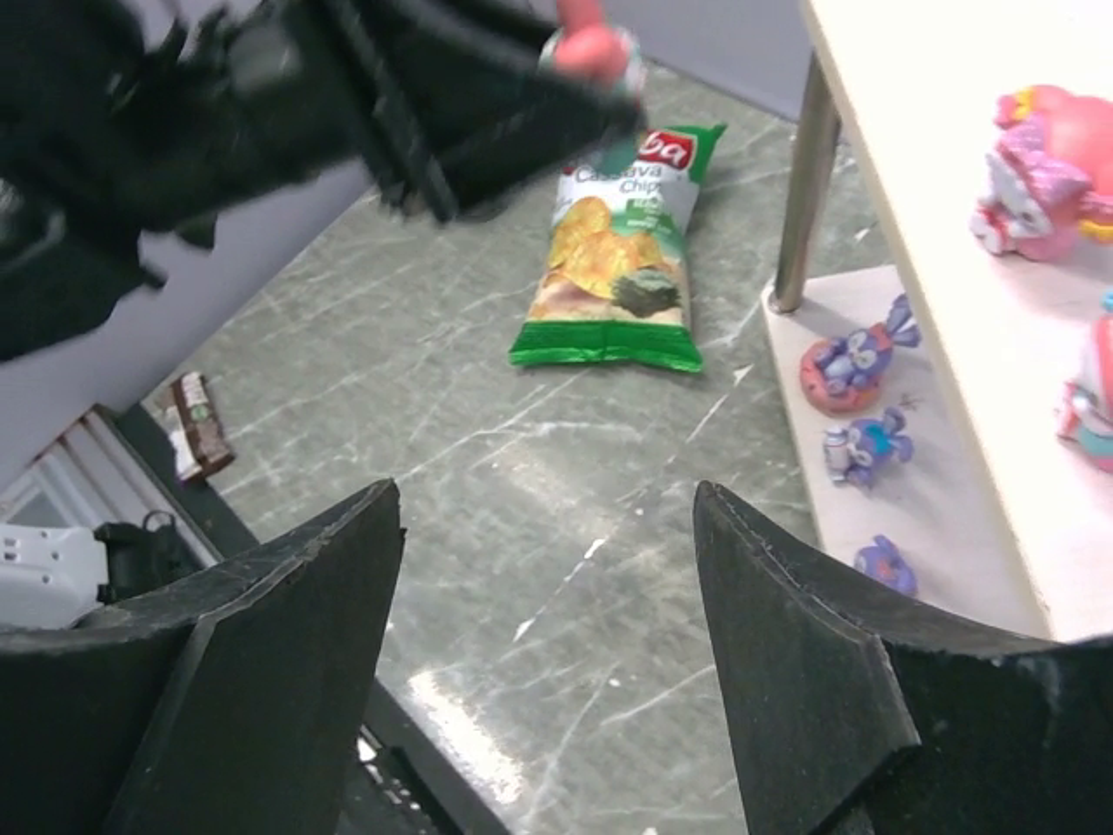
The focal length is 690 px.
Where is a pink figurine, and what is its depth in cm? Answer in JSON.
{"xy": [1087, 399], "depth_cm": 20.5}
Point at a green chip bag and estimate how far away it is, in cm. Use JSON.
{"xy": [613, 294], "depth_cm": 61.7}
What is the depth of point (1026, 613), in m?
0.22
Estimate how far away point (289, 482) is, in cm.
68.0
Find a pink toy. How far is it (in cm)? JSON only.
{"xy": [1049, 199], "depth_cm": 21.3}
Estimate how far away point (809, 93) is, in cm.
39.4
